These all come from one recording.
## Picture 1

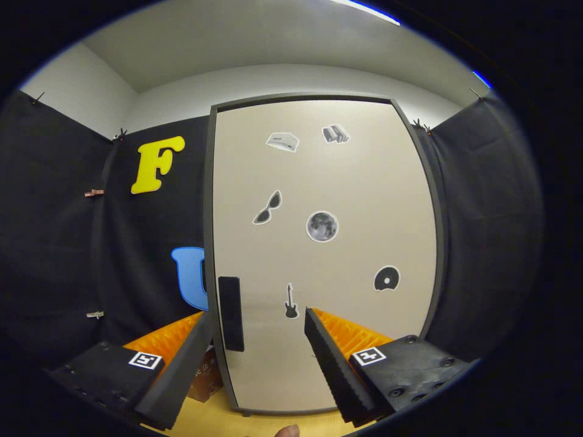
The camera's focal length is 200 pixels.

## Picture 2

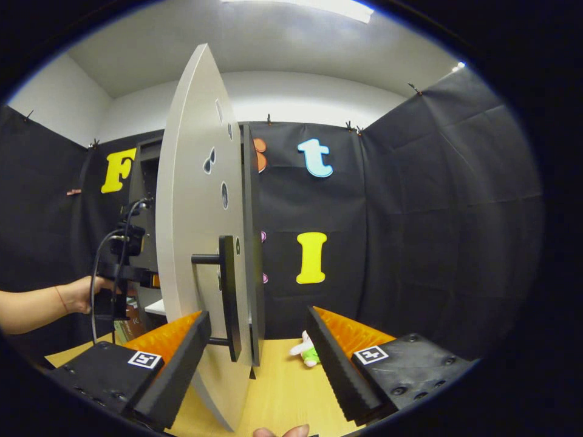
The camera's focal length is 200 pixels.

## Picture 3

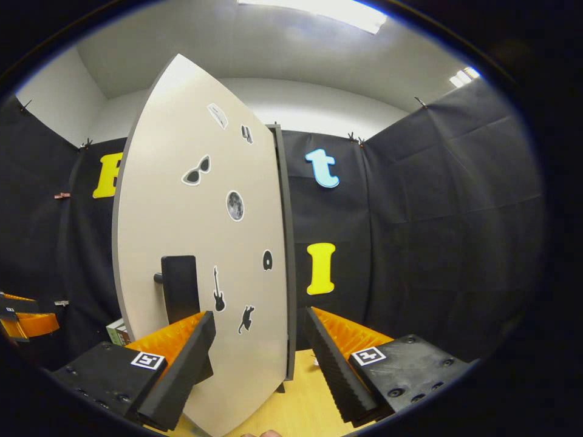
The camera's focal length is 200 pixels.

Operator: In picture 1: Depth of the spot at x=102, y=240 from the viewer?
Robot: Close to 51.0 centimetres.
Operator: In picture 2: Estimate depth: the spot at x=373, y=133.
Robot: 99.7 centimetres from the camera.
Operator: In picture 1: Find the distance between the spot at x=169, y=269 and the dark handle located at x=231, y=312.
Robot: It comes to 46.6 centimetres.
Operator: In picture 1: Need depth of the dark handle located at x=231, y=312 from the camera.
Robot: The camera is 23.2 centimetres from the dark handle located at x=231, y=312.
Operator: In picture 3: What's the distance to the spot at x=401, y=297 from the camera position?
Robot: 83.0 centimetres or so.
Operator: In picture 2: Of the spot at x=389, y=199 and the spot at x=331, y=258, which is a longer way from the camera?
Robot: It's the spot at x=331, y=258.
